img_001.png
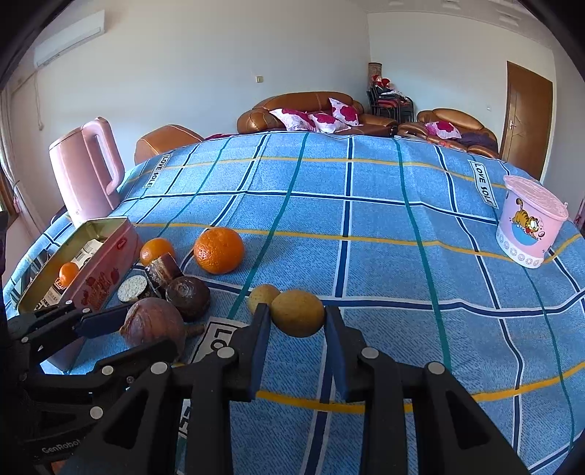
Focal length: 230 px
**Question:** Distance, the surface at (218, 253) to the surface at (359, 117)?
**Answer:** Around 337.9 cm.

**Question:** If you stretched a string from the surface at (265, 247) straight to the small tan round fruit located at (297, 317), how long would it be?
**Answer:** Around 12.5 cm.

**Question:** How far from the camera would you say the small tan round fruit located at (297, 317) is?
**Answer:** Around 10.9 cm.

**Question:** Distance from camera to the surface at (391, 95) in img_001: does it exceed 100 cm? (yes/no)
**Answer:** Yes.

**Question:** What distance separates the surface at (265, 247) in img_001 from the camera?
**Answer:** Around 22.4 cm.

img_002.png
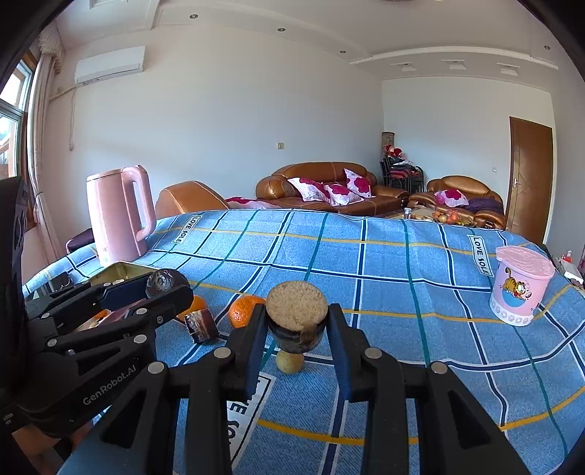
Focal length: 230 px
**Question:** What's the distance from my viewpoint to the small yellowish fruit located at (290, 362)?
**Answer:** Around 17.4 cm.

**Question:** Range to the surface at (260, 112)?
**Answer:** Around 236.1 cm.

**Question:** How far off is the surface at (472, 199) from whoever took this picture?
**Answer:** Around 243.4 cm.

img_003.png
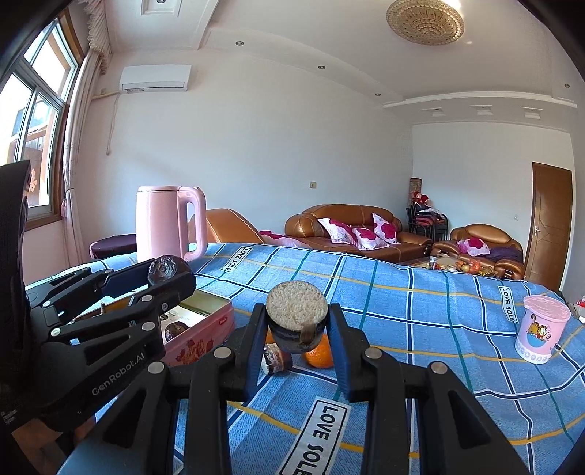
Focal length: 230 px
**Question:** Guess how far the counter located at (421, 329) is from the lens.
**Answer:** Around 29.5 cm.

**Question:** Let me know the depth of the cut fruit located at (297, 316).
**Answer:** Around 10.8 cm.

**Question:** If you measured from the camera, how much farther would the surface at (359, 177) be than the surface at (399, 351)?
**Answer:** Around 301.8 cm.

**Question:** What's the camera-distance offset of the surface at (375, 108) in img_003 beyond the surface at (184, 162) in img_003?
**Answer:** Around 117.0 cm.

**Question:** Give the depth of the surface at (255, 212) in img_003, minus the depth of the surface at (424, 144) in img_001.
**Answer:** 225.7 cm.

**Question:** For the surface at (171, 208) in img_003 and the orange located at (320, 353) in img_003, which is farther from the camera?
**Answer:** The surface at (171, 208) in img_003.

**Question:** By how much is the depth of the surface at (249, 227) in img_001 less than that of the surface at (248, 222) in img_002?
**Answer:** 21.1 cm.

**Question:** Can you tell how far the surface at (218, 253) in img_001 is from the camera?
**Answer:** Around 18.3 cm.

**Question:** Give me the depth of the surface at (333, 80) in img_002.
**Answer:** Around 280.1 cm.

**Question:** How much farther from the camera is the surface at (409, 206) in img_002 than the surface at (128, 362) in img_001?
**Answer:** 283.3 cm.

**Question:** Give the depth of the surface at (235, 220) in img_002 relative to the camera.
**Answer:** Around 47.5 cm.

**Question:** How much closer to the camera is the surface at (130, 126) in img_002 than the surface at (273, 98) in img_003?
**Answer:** 78.4 cm.

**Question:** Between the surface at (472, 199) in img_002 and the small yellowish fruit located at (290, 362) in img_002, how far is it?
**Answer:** Around 353.3 cm.

